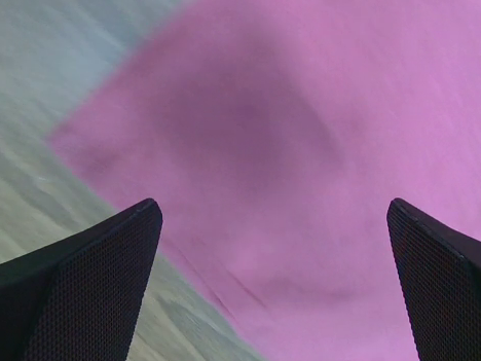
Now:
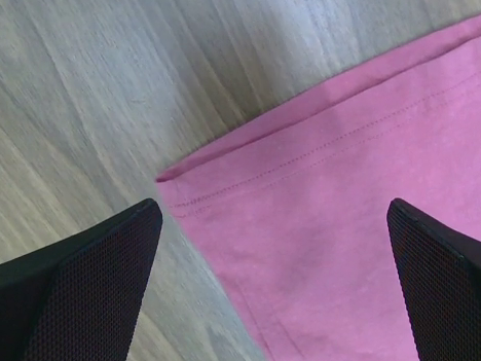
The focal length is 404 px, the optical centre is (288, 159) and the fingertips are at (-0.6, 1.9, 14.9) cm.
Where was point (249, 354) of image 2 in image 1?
[210, 317]
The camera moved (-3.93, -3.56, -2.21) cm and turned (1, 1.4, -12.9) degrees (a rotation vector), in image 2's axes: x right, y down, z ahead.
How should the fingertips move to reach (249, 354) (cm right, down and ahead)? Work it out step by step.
Same point in image 1: (210, 317)
Lens distortion: small
With the camera's turn undone = (210, 317) rotated by (-1, -1.4, 12.9) degrees = (165, 303)
Shift in x = 165 - 249 = -84 px
Pixels from centre = 165 - 288 = -123 px
Depth = (focal length * move right - pixels from centre * move ahead) / shift = (404 * (-3.93) - (-123) * (-2.21)) / (-84) = (-1587.72 - 271.83) / (-84) = -1859.55 / (-84) = 22.1 cm
Right of the camera = (x - centre x) * depth / focal length = (249 - 288) * 22.1 / 404 = -2.1 cm
Down from the camera = (y - centre y) * depth / focal length = (354 - 159) * 22.1 / 404 = 10.7 cm
From the fingertips = (right, down, depth) - fingertips = (-2.1, 10.7, 22.1) - (-0.6, 1.9, 14.9) = (-1.5, 8.8, 7.2) cm
Between the fingers? no
